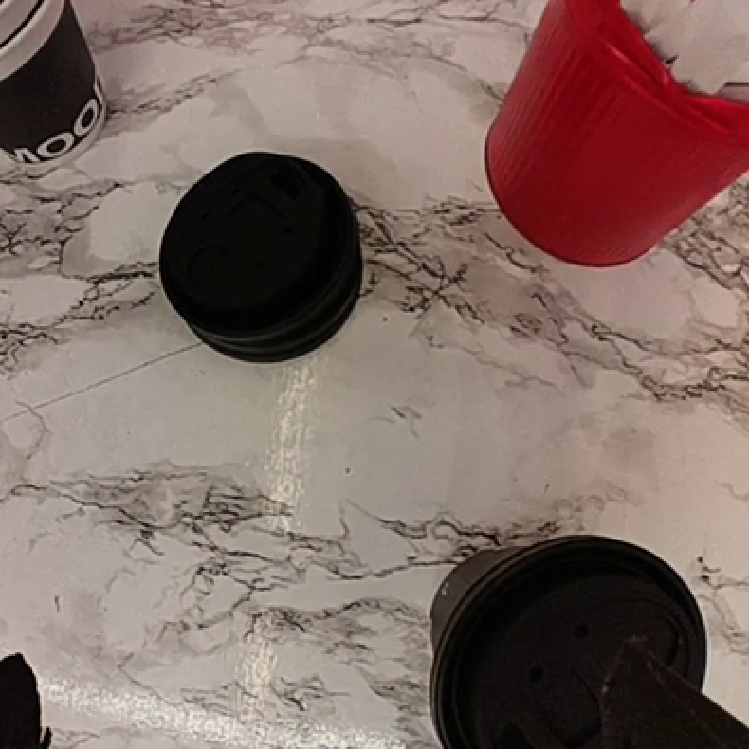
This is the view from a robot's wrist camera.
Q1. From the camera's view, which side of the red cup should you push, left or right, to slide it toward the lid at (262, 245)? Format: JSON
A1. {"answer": "right"}

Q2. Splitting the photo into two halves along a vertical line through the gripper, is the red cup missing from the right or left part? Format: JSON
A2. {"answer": "left"}

